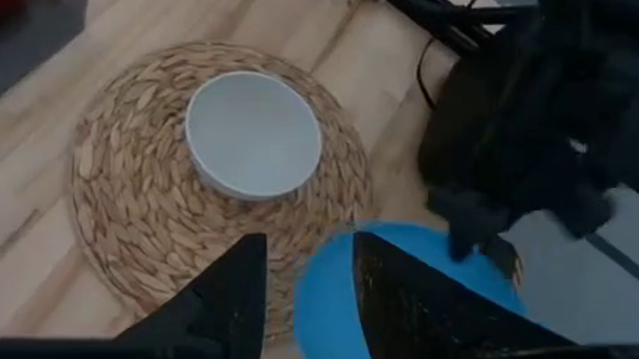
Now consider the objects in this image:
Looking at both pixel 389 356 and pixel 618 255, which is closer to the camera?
pixel 389 356

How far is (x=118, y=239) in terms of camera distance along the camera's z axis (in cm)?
45.5

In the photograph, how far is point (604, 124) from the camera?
322 mm

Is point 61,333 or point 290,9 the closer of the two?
point 61,333

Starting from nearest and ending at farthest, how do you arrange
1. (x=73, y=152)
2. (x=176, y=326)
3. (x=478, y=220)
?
(x=176, y=326)
(x=478, y=220)
(x=73, y=152)

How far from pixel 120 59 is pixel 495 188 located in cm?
44.3

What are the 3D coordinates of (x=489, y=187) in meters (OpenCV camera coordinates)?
(0.147, 0.007, 0.415)

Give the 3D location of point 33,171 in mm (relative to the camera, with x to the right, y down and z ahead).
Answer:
(-301, -8, 449)

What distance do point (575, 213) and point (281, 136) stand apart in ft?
0.97

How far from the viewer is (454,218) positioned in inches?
14.59

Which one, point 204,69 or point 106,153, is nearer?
point 106,153

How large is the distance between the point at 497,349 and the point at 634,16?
368 mm

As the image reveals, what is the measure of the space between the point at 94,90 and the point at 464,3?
2.068 ft

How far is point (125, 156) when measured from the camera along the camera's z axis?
48.6cm

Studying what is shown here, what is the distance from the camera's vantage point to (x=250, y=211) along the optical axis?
53.0 cm

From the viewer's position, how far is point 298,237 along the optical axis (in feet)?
1.79

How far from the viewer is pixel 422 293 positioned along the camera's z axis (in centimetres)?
7.5

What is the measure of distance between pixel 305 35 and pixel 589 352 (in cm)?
67.3

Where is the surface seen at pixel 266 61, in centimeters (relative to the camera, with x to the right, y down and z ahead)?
(-7.4, -16.2, 61.7)

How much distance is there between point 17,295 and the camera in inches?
16.00

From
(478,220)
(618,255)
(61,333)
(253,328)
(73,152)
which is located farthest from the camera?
(618,255)

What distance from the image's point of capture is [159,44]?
22.21 inches

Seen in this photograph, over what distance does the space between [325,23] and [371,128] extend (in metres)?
0.18
